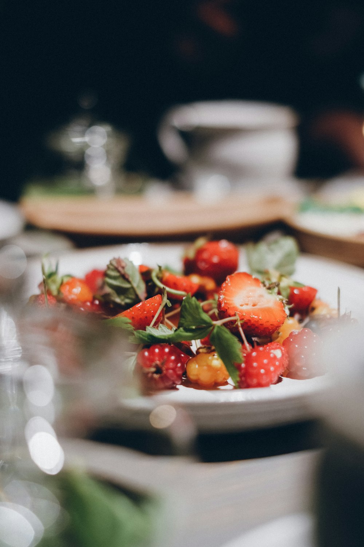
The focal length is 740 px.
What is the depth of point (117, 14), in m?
0.951
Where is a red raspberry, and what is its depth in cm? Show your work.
Location: (161, 366)
Opposite edges: (138, 369), (189, 357)
Size in pixels = √((189 - 138)² + (369 - 357)²) = 52 px
Real size ≈ 2.0 cm
Distance = focal length · real size / size in pixels = 740 · 2.0 / 52 = 28.5 cm
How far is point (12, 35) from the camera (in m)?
0.951
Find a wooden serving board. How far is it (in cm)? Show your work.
Location: (151, 214)
Opposite edges: (24, 214), (288, 212)
Size in pixels = √((288 - 24)² + (214 - 212)²) = 264 px
Real size ≈ 20.4 cm
Distance = focal length · real size / size in pixels = 740 · 20.4 / 264 = 57.2 cm
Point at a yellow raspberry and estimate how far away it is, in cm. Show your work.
Location: (206, 369)
Opposite edges: (186, 364), (228, 376)
Size in pixels = √((228 - 186)² + (376 - 364)²) = 44 px
Real size ≈ 1.7 cm
Distance = focal length · real size / size in pixels = 740 · 1.7 / 44 = 28.6 cm
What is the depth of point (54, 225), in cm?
54.7
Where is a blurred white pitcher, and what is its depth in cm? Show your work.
Location: (230, 142)
Opposite edges: (159, 140), (297, 144)
Size in pixels = √((297 - 159)² + (144 - 140)²) = 138 px
Real size ≈ 13.4 cm
Distance = focal length · real size / size in pixels = 740 · 13.4 / 138 = 71.9 cm
